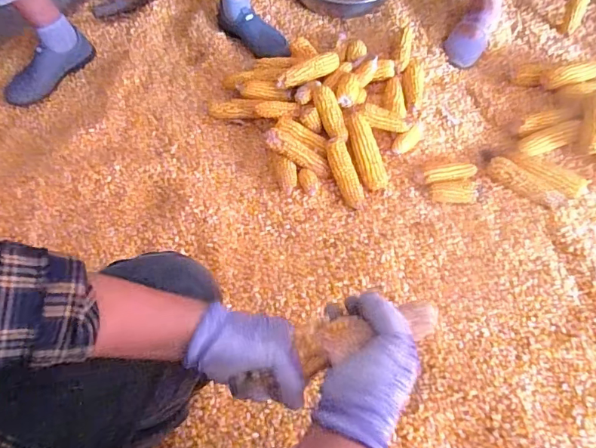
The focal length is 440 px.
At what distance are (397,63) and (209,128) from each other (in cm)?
49.3

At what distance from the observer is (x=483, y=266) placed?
2.782ft

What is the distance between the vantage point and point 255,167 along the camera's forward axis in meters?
0.994

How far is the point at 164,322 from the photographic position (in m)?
0.362

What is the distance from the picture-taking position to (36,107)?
3.668ft

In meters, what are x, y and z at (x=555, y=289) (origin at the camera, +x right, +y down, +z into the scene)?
(0.470, 0.120, 0.815)

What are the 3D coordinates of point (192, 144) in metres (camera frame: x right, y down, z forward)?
(-0.248, -0.186, 1.031)

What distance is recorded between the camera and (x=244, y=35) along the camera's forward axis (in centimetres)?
119.5

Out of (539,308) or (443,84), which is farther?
(443,84)

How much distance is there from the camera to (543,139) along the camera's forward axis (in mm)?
981

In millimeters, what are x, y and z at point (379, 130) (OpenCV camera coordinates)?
(185, -214, 1011)

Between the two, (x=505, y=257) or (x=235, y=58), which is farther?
(x=235, y=58)

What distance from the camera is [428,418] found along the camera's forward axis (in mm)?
697

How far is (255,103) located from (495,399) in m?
0.768

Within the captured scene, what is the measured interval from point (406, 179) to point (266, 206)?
306mm

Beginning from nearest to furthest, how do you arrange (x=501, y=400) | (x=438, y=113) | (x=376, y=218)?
(x=501, y=400), (x=376, y=218), (x=438, y=113)

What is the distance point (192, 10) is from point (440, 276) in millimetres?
1095

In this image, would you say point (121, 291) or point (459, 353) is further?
point (459, 353)

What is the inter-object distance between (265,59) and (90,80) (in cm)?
47.5

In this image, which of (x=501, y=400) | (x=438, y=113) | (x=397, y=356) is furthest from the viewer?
(x=438, y=113)

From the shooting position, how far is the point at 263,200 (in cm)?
94.1

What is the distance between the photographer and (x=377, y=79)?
1.097 metres

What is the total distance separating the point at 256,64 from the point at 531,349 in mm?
877
